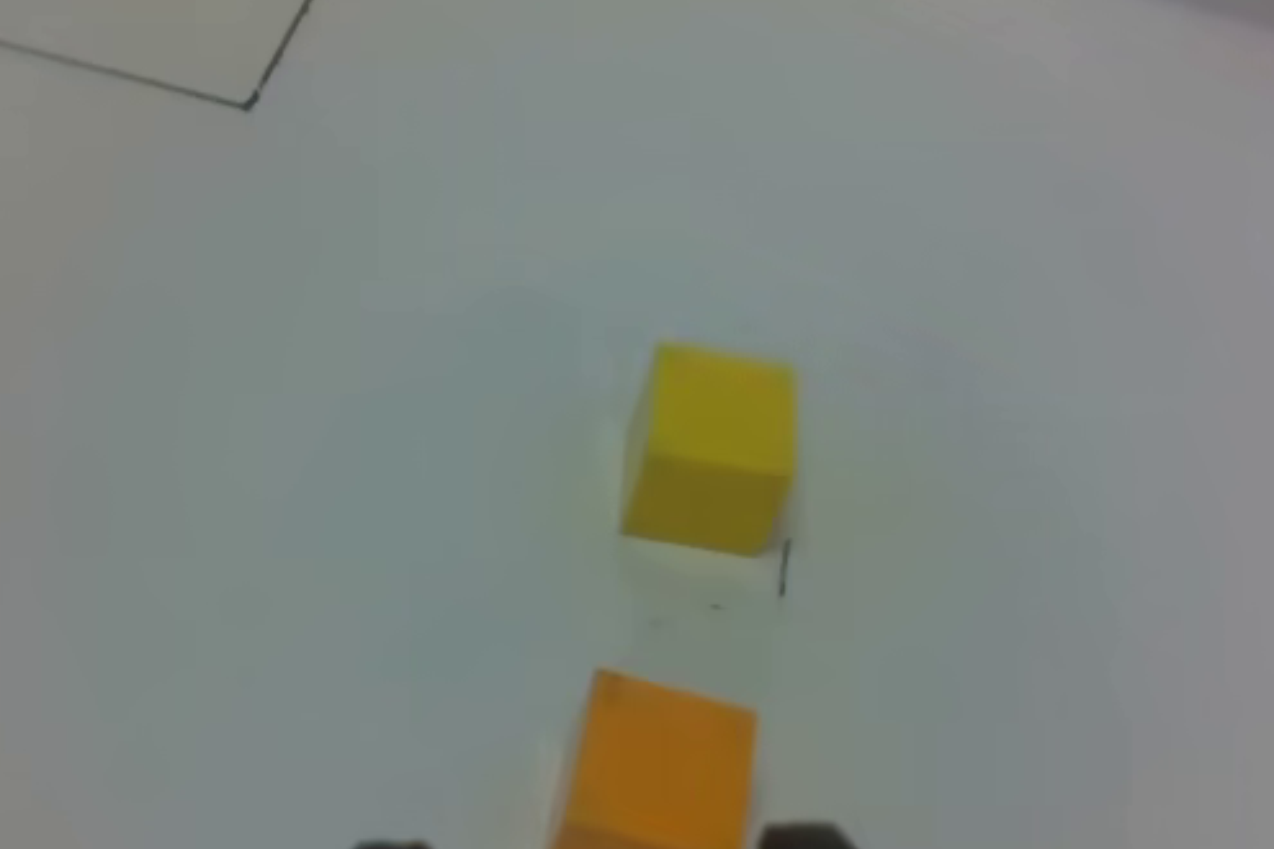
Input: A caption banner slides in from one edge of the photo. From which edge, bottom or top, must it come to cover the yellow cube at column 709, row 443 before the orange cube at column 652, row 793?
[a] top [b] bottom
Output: a
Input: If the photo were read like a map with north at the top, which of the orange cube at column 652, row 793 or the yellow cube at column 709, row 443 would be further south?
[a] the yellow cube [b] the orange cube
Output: b
